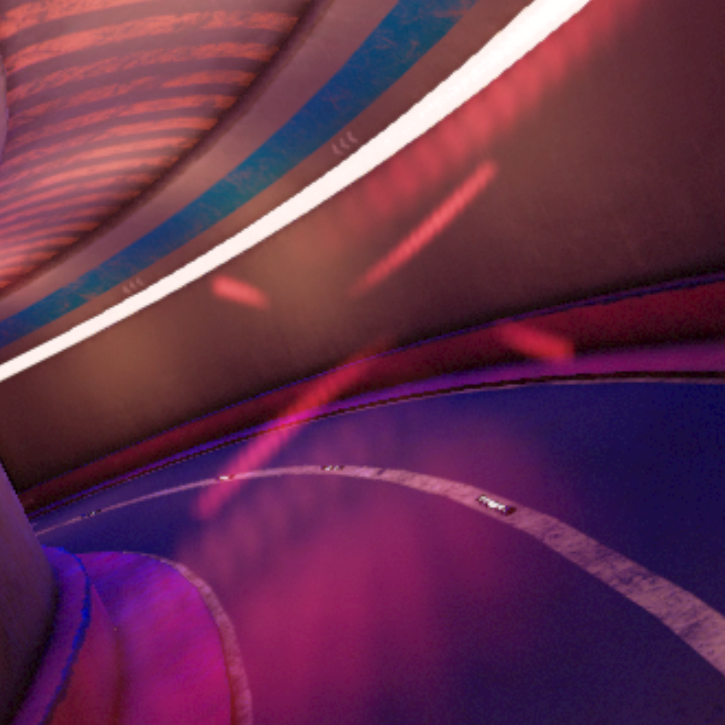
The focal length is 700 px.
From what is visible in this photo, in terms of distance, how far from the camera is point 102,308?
36.9 m

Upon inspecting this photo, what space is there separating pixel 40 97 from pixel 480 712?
55.7 ft

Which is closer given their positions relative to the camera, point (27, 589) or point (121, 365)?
point (27, 589)

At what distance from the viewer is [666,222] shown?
50.5 feet

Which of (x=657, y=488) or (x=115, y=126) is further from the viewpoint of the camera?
(x=115, y=126)

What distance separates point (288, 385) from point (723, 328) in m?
20.6

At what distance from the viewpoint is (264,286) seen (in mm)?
31326

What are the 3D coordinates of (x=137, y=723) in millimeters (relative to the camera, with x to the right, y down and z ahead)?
(-3092, 4919, 10077)

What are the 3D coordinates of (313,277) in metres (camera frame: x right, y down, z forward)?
(-2.05, -3.63, 29.09)

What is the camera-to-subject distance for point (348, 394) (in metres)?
29.6

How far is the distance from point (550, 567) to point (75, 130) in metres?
18.6

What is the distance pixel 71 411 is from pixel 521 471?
33.3 metres

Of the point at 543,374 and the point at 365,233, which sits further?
the point at 365,233

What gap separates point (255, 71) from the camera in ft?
69.5

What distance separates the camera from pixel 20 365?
4068cm

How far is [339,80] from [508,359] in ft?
33.2

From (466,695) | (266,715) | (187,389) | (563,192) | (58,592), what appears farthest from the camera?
(187,389)

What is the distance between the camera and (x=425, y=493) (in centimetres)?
1425

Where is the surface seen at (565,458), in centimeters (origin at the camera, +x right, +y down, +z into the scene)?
(362, 165, 1264)

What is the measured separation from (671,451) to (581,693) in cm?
521

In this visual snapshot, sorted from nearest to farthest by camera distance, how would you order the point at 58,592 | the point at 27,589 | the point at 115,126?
1. the point at 27,589
2. the point at 58,592
3. the point at 115,126

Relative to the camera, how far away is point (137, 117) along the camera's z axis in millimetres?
21955

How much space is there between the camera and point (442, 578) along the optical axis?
10.4m
